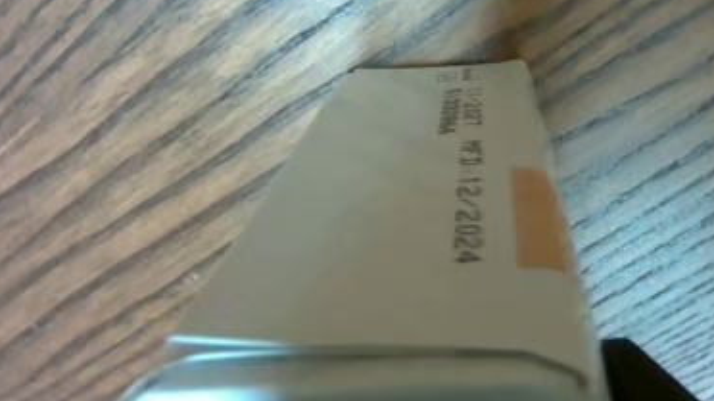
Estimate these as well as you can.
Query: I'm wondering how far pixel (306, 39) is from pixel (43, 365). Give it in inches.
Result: Approximately 4.3 in.
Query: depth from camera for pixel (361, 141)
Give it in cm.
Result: The camera is 8.8 cm from pixel (361, 141).
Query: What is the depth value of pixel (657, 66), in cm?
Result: Roughly 10.3 cm from the viewpoint.
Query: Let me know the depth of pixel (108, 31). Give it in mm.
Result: Approximately 121 mm.
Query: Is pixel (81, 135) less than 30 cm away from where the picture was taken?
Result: Yes
